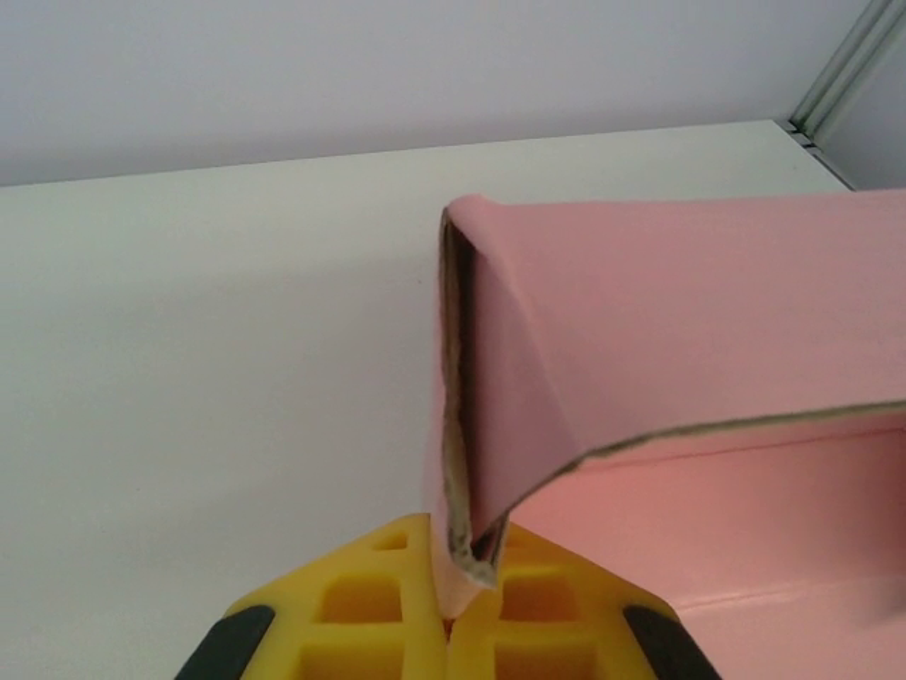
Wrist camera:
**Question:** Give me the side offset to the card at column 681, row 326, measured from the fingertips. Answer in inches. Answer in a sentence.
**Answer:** Relative to the jaws, the side-to-side position of the card at column 681, row 326 is 1.0 in to the right.

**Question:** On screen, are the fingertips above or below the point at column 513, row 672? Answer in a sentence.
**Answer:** In the photo, the fingertips are above the point at column 513, row 672.

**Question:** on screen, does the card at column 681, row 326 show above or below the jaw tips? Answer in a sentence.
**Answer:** In the 2D image, the card at column 681, row 326 is above the jaw tips.

